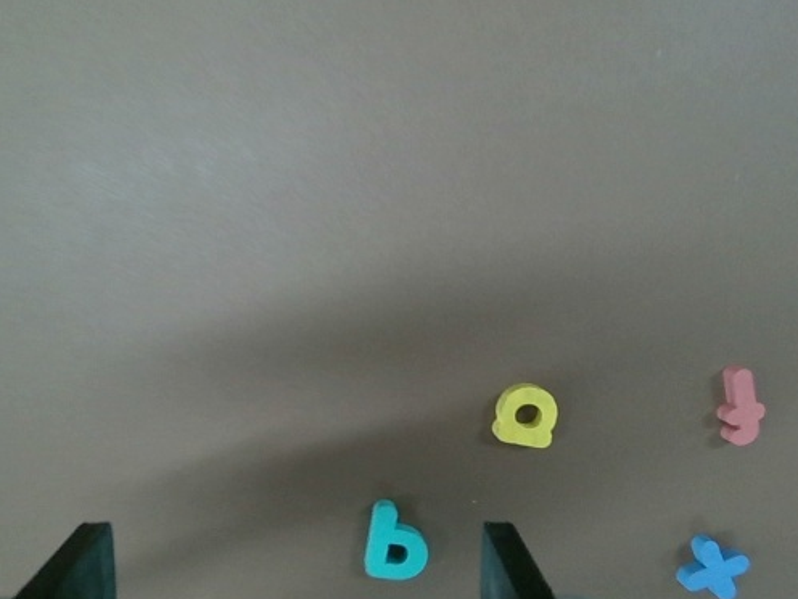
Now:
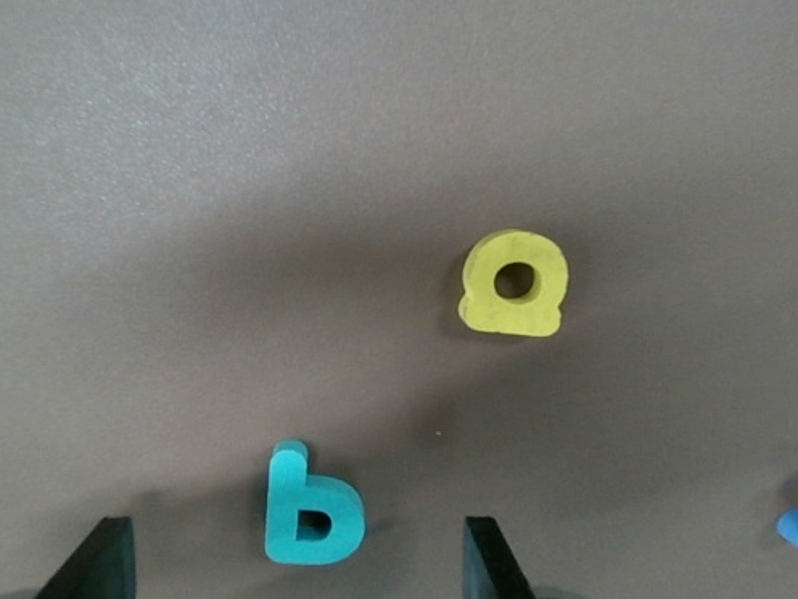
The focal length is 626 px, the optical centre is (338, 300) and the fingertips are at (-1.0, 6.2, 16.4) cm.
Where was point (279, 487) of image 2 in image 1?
[377, 528]
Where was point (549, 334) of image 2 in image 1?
[545, 446]
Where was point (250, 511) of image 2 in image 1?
[356, 542]
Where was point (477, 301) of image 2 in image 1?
[504, 425]
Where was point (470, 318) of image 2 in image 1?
[499, 434]
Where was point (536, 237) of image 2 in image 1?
[540, 390]
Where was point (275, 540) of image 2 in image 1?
[372, 561]
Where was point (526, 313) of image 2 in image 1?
[532, 433]
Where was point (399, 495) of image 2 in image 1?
[449, 539]
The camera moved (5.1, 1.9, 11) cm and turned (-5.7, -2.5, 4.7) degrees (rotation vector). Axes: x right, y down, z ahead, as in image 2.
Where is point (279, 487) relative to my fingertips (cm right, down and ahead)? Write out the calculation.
In image 1: (377, 528)
Lens distortion: small
Without the rotation = (377, 528) rotated by (5.7, 2.5, -4.7) degrees = (419, 456)
Shift in x = 419 - 279 = 140 px
Pixels from centre = 419 - 338 = 81 px
Depth = (focal length · move right - pixels from centre · move ahead) / shift = (626 · 5.1 - 81 · 11) / 140 = (3192.6 - 891) / 140 = 2301.6 / 140 = 16.4 cm
Right of the camera = (x - centre x) · depth / focal length = (279 - 338) · 16.4 / 626 = -1.5 cm
Down from the camera = (y - centre y) · depth / focal length = (487 - 300) · 16.4 / 626 = 4.9 cm
From the fingertips = (right, down, depth) - fingertips = (-1.5, 4.9, 16.4) - (-1.0, 6.2, 16.4) = (-0.5, -1.3, 0.0) cm
Between the fingers? maybe
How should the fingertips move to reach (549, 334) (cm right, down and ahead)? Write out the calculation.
In image 1: (545, 446)
Lens distortion: small
Without the rotation = (545, 446) rotated by (5.7, 2.5, -4.7) degrees = (581, 365)
Shift in x = 581 - 549 = 32 px
Pixels from centre = 581 - 338 = 243 px
Depth = (focal length · move right - pixels from centre · move ahead) / shift = (626 · 5.1 - 243 · 11) / 32 = (3192.6 - 2673) / 32 = 519.6 / 32 = 16.2 cm
Right of the camera = (x - centre x) · depth / focal length = (549 - 338) · 16.2 / 626 = 5.5 cm
Down from the camera = (y - centre y) · depth / focal length = (334 - 300) · 16.2 / 626 = 0.9 cm
From the fingertips = (right, down, depth) - fingertips = (5.5, 0.9, 16.2) - (-1.0, 6.2, 16.4) = (6.5, -5.3, -0.2) cm
Between the fingers? no
